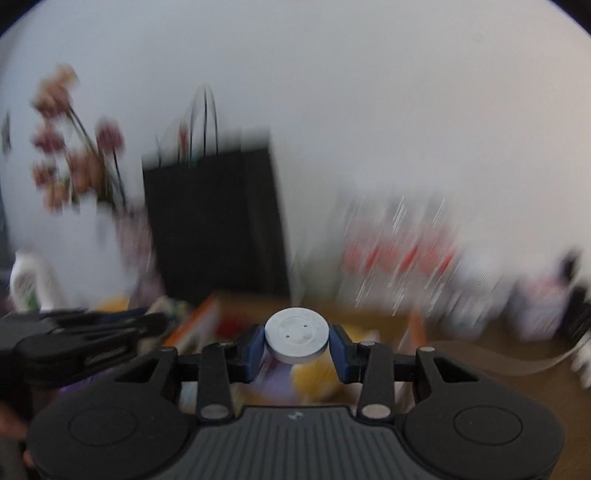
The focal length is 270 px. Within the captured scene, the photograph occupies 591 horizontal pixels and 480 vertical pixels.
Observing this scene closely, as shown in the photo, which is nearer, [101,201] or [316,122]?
[316,122]

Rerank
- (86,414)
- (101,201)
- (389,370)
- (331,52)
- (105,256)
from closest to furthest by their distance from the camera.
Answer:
(86,414)
(389,370)
(331,52)
(101,201)
(105,256)

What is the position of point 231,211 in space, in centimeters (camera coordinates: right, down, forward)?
(-10.4, -8.5, 41.5)

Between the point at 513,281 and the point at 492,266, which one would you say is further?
the point at 513,281

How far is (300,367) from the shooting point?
32.1 cm

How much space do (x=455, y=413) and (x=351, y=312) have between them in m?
0.353

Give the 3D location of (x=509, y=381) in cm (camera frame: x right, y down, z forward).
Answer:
(30.9, 16.8, 28.4)

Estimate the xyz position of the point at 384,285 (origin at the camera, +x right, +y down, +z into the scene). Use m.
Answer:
(0.144, 0.031, 0.439)

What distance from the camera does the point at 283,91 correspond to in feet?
1.337

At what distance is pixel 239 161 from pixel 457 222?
348mm

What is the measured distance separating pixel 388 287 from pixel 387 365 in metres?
0.379

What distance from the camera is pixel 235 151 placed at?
0.371 meters

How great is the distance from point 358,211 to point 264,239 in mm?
159

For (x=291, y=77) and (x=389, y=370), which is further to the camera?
(x=291, y=77)

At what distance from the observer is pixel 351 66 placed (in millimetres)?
353

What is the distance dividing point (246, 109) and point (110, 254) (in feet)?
2.251

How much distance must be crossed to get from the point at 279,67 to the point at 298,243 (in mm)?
336

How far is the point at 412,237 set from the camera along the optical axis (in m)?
0.406

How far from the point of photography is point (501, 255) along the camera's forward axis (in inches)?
15.66

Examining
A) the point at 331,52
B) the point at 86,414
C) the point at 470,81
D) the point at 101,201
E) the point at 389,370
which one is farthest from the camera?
the point at 101,201

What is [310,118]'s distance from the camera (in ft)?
1.369

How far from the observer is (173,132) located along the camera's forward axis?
457mm

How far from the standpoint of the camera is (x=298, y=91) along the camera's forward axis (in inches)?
15.76
